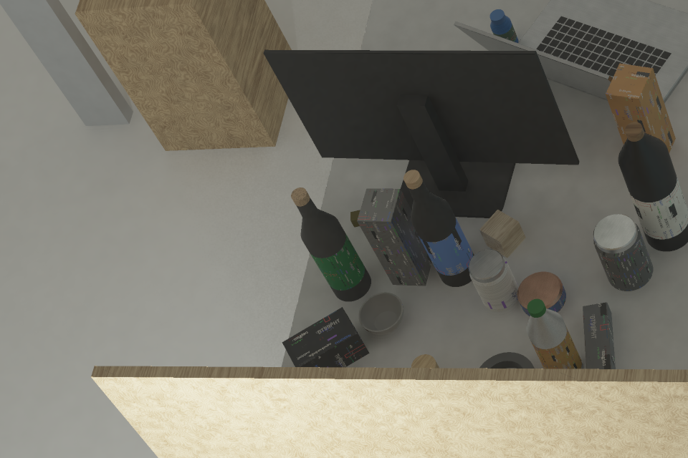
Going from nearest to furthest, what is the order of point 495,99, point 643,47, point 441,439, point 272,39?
point 441,439 → point 495,99 → point 643,47 → point 272,39

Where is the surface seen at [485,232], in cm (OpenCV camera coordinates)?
(26.3, 0.7, 362.3)

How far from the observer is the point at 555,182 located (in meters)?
3.707

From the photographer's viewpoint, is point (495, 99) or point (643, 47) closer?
point (495, 99)

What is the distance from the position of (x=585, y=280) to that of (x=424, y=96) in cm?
44.6

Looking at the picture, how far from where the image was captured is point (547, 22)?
393.1 cm

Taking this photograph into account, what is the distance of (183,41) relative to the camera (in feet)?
16.036

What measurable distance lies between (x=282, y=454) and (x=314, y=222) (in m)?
0.560

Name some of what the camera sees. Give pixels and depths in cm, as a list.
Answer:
- bottle [551,338]: 332.2 cm

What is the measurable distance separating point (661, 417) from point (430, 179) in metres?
1.128

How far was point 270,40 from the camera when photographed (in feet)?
17.006

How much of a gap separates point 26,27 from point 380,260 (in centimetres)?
186.4

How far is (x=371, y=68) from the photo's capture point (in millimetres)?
3540

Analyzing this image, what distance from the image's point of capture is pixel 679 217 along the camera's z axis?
3.468m

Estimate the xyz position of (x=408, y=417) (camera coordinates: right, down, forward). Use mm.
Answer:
(97, 284, 2926)

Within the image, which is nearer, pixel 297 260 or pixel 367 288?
pixel 367 288

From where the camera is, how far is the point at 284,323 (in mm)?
4851

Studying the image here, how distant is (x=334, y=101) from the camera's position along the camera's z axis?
366.4 centimetres
